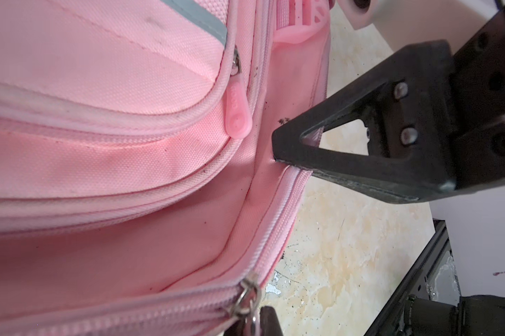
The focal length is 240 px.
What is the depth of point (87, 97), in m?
0.082
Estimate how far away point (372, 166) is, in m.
0.106
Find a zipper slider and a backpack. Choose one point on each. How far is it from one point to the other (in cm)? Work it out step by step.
Zipper slider: pixel (238, 113), depth ≈ 12.6 cm
Backpack: pixel (104, 202), depth ≈ 9.0 cm
Offset across the image ≈ 6.6 cm
Depth offset = 12.6 - 9.0 = 3.6 cm
Straight-line distance = √(offset across the image² + depth offset²) = √(6.6² + 3.6²) = 7.5 cm
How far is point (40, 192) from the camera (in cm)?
7.7
